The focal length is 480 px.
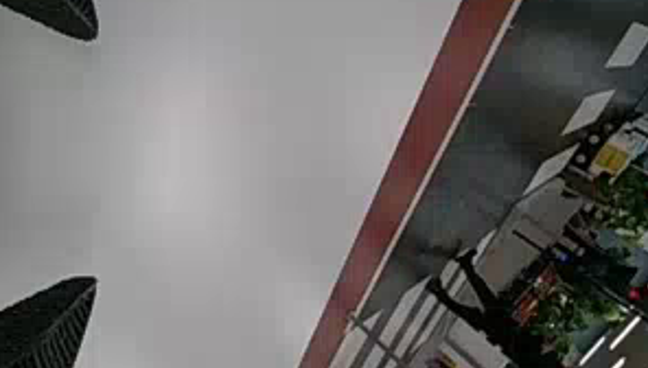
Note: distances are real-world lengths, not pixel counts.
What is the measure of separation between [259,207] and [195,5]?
18.6 cm

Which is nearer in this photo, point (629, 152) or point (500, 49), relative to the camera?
point (500, 49)

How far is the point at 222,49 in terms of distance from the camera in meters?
0.258

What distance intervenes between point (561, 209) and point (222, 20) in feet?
31.776

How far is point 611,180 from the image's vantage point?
8269 millimetres

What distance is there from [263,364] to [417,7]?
1.478 feet

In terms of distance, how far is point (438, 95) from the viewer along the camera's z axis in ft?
8.580

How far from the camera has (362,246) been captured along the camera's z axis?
307.0cm

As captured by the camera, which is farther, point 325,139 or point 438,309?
point 438,309

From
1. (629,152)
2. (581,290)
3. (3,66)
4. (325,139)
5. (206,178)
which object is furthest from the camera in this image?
(581,290)

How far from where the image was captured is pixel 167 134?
0.867ft

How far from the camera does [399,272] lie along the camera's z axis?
404.3 cm

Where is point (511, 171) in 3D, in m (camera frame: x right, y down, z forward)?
(1.936, -0.134, 5.114)

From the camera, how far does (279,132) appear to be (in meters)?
0.342

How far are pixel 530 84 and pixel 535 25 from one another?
77.8cm

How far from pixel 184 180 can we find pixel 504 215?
250.97 inches

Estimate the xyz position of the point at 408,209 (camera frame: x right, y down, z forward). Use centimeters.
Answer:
(56.1, 16.6, 329.5)

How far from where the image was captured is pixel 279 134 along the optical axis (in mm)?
344

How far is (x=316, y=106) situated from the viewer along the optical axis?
1.175ft

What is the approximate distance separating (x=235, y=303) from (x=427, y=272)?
4555mm

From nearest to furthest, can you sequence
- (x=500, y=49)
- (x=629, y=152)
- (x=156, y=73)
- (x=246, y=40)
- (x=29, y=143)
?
(x=29, y=143), (x=156, y=73), (x=246, y=40), (x=500, y=49), (x=629, y=152)

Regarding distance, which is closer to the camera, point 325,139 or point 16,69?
point 16,69

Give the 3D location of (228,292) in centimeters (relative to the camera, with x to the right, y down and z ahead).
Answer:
(-8.6, 9.7, 42.4)
